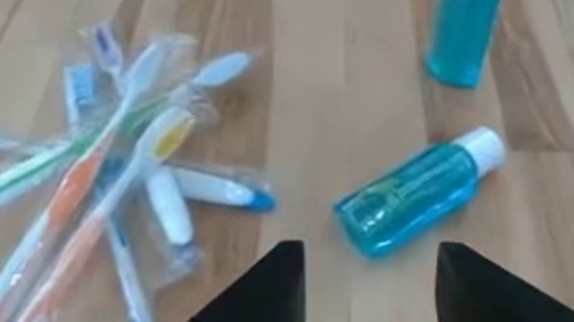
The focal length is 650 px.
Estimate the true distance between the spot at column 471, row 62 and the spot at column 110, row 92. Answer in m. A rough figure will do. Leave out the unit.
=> 0.21
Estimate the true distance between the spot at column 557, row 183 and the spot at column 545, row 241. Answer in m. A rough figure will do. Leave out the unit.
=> 0.04
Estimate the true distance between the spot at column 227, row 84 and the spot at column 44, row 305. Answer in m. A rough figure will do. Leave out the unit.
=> 0.16
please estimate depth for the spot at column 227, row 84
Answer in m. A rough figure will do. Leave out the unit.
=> 0.38
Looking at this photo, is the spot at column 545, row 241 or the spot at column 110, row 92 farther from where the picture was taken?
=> spot at column 110, row 92
